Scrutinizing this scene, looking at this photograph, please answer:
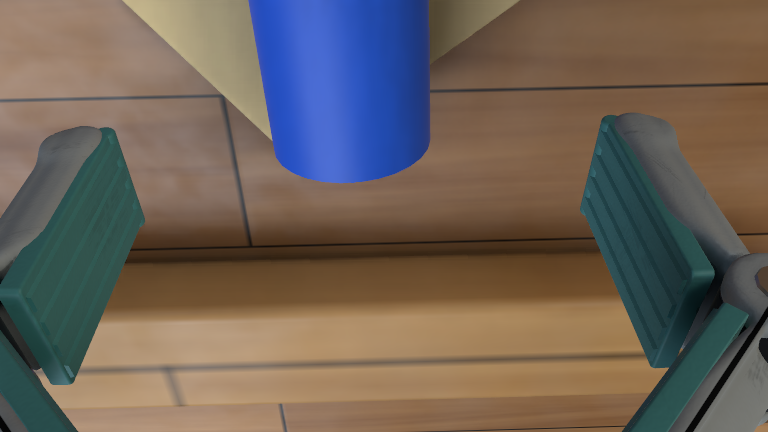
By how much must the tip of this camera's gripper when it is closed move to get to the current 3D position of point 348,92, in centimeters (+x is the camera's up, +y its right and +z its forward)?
(2.6, -0.6, 5.5)

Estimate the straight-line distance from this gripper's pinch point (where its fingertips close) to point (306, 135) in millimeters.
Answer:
71

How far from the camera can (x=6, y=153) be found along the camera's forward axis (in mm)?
269

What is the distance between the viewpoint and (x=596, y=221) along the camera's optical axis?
13.2cm

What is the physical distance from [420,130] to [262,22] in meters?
0.06

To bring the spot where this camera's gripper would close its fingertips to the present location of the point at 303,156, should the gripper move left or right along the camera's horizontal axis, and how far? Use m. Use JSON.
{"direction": "left", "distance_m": 0.021}

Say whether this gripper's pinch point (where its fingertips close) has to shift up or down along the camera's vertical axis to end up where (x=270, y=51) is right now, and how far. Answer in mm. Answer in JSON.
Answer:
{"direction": "up", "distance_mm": 39}

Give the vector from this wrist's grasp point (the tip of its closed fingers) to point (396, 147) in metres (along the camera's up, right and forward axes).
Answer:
(0.012, 0.009, 0.071)

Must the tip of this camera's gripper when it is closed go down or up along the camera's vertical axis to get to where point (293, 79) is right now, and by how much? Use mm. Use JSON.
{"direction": "up", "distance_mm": 30}

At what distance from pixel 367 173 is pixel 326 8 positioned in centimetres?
5.5

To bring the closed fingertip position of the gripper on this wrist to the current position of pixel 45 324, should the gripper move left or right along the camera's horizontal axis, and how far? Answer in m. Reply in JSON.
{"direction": "left", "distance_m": 0.048}

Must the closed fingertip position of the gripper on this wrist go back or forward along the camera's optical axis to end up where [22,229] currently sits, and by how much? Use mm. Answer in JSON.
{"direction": "back", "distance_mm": 33}

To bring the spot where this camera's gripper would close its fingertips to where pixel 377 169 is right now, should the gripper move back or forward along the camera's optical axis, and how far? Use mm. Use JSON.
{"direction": "forward", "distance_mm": 72}

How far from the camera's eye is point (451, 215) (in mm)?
296

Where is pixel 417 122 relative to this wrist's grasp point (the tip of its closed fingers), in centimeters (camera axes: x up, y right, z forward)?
(2.0, 1.6, 7.4)

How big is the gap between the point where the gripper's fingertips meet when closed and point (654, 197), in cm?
5.8

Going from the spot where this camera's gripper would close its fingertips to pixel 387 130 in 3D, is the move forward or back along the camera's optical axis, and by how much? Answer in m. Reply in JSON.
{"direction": "forward", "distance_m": 0.066}

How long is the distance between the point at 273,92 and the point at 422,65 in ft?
0.16

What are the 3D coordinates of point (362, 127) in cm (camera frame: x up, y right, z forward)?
(2.7, -0.7, 19.8)

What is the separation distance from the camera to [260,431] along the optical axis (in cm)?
40.2
